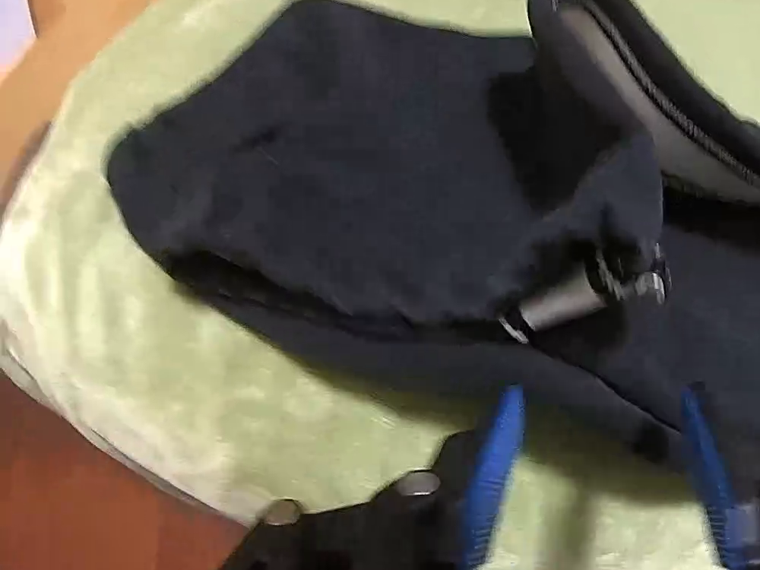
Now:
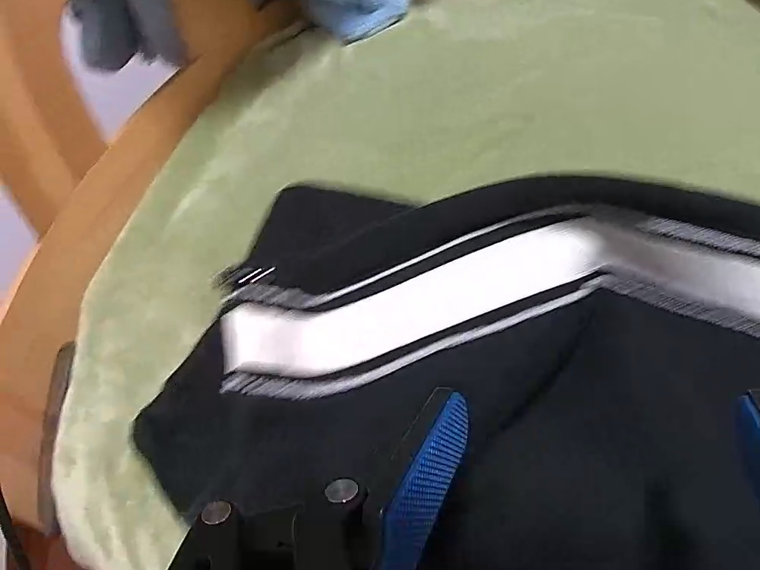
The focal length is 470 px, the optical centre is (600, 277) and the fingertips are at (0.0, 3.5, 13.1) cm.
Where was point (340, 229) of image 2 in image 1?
[338, 38]
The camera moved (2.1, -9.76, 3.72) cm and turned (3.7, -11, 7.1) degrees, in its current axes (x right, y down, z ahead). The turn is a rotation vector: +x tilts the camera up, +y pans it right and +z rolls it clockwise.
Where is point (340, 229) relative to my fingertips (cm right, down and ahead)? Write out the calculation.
Same point in image 1: (338, 38)
Lens distortion: too large to triangulate
Estimated depth ≈ 25.1 cm
Right of the camera ≈ -15.7 cm
Down from the camera ≈ -2.9 cm
From the fingertips = (right, down, depth) - fingertips = (-15.7, -2.9, 25.1) - (0.0, 3.5, 13.1) = (-15.7, -6.4, 12.0) cm
Between the fingers? no
